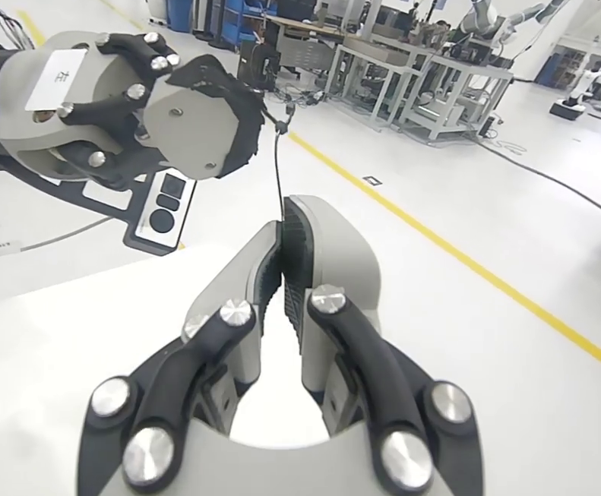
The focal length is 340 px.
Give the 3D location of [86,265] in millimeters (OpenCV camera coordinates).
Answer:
(-862, 64, 1311)

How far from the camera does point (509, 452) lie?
1278 mm

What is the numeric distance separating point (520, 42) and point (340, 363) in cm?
514.9

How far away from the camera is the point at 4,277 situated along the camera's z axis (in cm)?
117.1

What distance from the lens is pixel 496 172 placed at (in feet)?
11.335

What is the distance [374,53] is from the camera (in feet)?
11.363

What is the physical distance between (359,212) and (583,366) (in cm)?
130.8

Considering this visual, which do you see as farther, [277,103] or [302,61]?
[302,61]

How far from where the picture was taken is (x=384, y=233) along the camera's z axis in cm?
209.9

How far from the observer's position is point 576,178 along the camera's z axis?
384.5 cm

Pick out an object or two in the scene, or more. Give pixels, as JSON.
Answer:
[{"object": "strap", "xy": [277, 167]}]

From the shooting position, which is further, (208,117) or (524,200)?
(524,200)

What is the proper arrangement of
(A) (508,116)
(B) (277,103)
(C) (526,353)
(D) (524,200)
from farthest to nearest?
(A) (508,116)
(B) (277,103)
(D) (524,200)
(C) (526,353)

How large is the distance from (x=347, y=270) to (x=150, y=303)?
0.451m

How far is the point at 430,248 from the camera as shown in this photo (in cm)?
211.7

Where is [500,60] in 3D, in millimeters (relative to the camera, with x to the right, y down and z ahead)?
(2240, -2136, 3764)

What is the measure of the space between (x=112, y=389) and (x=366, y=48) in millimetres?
4160

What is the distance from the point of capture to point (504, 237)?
8.090ft
